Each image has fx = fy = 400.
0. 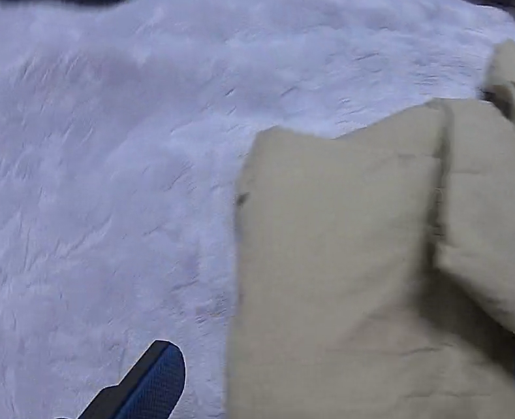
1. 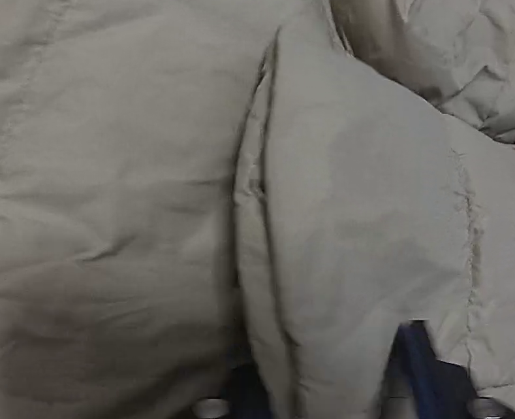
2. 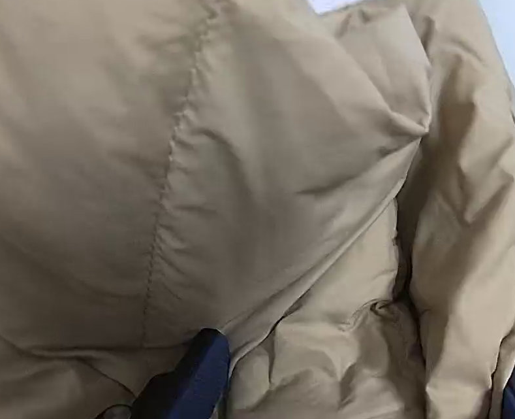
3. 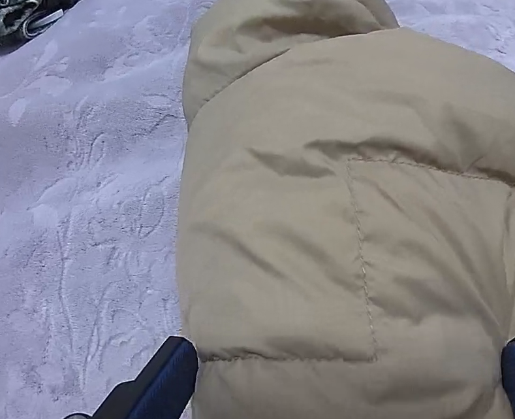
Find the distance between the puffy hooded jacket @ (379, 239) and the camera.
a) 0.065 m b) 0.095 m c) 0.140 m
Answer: b
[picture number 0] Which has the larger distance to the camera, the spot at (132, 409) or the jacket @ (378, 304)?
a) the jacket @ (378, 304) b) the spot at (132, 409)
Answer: a
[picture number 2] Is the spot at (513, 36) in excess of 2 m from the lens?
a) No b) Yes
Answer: a
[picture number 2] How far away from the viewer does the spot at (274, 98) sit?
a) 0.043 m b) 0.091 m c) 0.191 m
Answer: b
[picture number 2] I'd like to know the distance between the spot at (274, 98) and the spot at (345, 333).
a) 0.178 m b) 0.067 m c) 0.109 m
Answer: b
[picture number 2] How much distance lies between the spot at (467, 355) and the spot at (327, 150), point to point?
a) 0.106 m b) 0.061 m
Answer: b
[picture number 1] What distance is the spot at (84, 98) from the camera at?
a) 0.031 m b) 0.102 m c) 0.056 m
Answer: b
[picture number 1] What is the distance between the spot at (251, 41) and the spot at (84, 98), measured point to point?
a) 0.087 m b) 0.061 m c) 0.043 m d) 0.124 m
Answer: b
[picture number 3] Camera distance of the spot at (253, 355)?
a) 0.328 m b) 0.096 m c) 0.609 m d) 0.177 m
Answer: b
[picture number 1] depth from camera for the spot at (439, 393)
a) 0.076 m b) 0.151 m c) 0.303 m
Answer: a
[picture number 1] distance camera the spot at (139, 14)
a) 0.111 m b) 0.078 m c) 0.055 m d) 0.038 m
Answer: a
